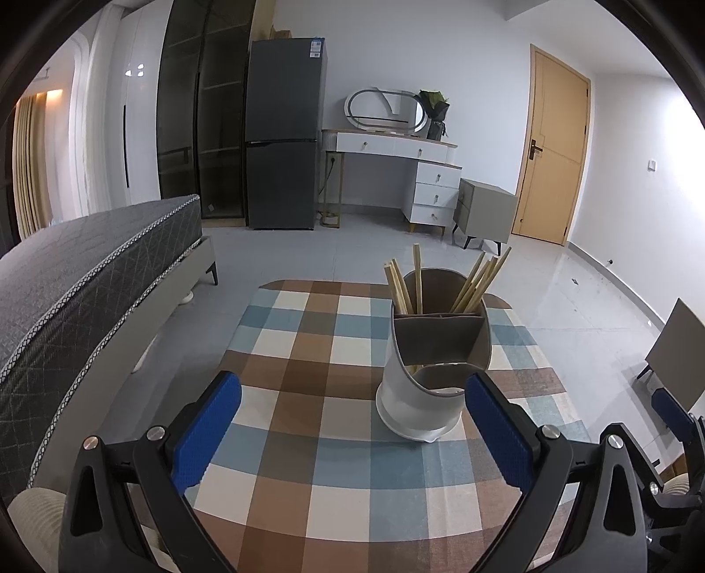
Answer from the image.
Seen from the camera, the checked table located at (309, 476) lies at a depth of 0.252 m.
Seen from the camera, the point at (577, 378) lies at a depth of 0.804 m.
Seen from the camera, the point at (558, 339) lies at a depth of 1.018 m.
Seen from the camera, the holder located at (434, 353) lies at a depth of 0.290 m.
